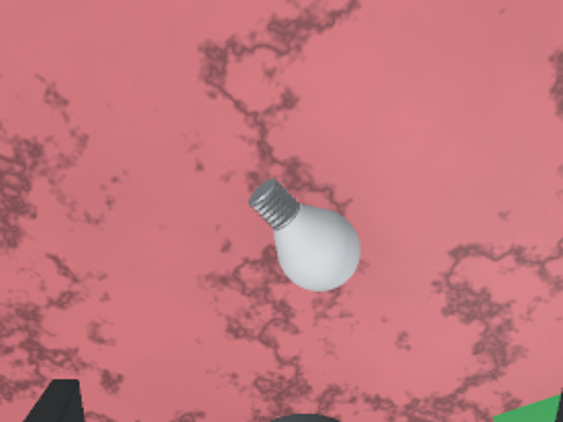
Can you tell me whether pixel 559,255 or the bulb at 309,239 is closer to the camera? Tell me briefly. Should be the bulb at 309,239.
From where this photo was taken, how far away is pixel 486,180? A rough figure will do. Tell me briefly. About 9 inches.
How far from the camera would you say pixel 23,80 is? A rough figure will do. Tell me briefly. Roughly 9 inches from the viewpoint.
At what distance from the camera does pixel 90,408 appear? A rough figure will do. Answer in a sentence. It's 11 inches away.
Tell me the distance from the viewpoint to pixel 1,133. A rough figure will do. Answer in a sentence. The depth is 9 inches.
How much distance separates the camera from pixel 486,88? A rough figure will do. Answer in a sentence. That's 9 inches.
